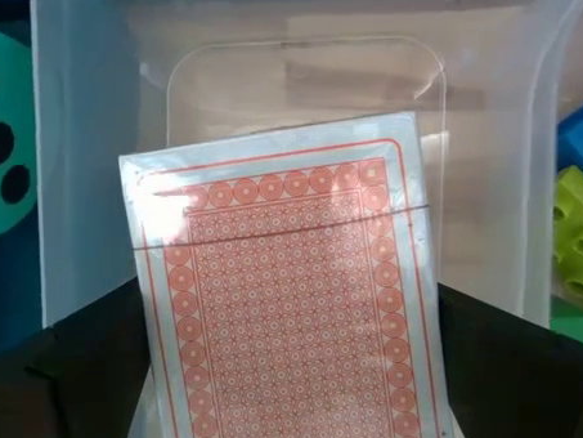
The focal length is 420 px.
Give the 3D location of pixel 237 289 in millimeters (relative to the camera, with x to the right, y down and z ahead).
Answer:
(-12, 16, 94)

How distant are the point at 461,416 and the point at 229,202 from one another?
67 millimetres

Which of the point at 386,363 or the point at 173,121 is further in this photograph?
the point at 173,121

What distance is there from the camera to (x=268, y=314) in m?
0.10

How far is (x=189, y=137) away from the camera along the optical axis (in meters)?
0.19

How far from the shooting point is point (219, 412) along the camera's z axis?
0.09 meters

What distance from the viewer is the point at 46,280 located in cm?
11.9

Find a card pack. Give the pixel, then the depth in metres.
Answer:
(282, 286), 0.095 metres

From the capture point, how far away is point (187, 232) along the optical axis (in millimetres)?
93

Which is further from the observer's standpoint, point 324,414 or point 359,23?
point 359,23

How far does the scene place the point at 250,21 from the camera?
0.600 feet

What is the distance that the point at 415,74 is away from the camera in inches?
7.04

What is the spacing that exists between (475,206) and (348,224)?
0.11 meters

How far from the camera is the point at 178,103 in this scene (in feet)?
0.61

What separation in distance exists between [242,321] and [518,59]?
0.15 metres

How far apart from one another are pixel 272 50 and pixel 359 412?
0.483 feet

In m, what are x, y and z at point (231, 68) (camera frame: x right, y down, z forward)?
(-0.027, -0.066, 0.185)

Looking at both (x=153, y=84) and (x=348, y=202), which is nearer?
(x=348, y=202)
